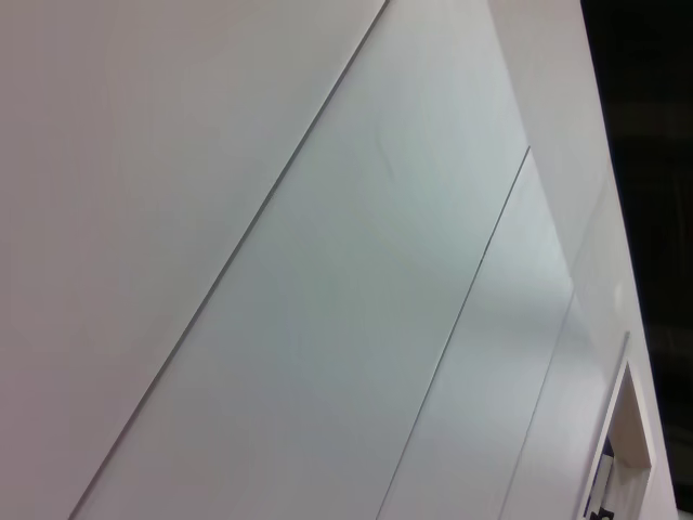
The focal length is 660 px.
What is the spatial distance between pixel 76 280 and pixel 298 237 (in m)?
0.21

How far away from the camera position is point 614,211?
144.0cm

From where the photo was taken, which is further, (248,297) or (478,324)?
(478,324)

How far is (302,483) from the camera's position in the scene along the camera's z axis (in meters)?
0.62

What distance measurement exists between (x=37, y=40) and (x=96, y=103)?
0.157ft

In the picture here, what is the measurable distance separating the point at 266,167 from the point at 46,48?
0.19m

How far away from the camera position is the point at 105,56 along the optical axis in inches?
16.18

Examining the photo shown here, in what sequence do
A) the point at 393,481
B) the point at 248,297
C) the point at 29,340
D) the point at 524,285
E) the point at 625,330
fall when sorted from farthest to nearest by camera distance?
the point at 625,330
the point at 524,285
the point at 393,481
the point at 248,297
the point at 29,340

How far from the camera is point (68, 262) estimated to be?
0.41 meters

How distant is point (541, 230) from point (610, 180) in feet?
1.36

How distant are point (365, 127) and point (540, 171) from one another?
1.638 feet

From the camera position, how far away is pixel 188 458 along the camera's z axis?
0.50 metres

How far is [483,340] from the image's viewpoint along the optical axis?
0.93 m

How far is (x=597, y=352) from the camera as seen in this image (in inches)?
57.13

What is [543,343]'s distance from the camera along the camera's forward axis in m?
1.15

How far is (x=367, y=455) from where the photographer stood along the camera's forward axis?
0.71 m

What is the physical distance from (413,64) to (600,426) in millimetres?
1173

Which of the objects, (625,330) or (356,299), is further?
(625,330)

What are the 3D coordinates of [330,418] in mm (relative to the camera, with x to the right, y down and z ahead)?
(-8, 152, 645)

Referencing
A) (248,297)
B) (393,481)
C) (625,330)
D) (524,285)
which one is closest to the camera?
(248,297)

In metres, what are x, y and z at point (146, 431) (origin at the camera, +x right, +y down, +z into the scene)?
(-0.135, 0.119, 0.467)

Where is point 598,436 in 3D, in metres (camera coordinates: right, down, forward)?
(0.599, 0.401, 1.541)
